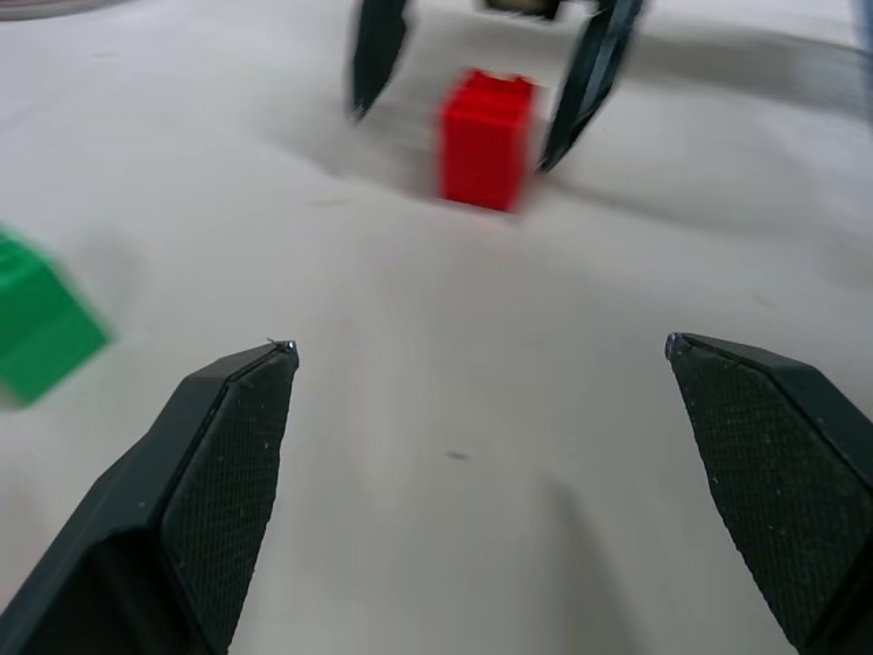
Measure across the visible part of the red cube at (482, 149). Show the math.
Real size ≈ 4.9 cm
Edges: (478, 205), (489, 74)
Apparent size = √((489 - 478)² + (205 - 74)²) = 131 px
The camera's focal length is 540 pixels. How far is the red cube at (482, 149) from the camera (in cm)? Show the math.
Depth = focal length × real size / apparent size = 540 × 4.9 / 131 = 20.2 cm
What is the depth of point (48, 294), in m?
0.153
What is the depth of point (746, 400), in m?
0.078
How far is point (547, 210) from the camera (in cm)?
21.5
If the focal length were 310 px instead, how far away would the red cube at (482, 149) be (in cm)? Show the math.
Depth = focal length × real size / apparent size = 310 × 4.9 / 131 = 11.6 cm
